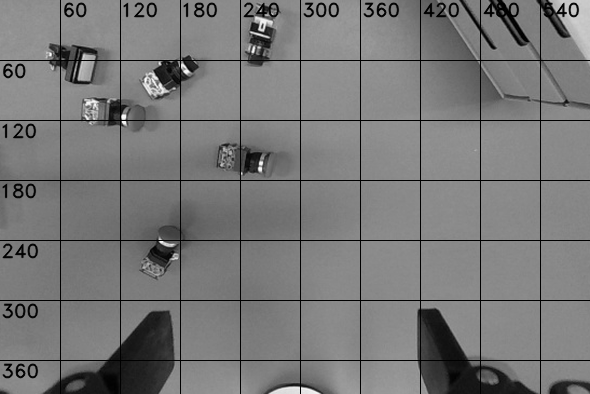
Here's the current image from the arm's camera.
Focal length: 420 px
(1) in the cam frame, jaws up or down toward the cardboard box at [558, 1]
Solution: up
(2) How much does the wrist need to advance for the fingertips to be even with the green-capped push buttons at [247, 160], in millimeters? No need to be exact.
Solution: 431 mm
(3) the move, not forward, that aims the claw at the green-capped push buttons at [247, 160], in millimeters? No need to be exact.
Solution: 91 mm left and 16 mm up
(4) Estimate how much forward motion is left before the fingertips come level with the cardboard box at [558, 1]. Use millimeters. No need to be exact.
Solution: 175 mm
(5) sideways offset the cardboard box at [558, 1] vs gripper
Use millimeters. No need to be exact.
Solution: 195 mm right
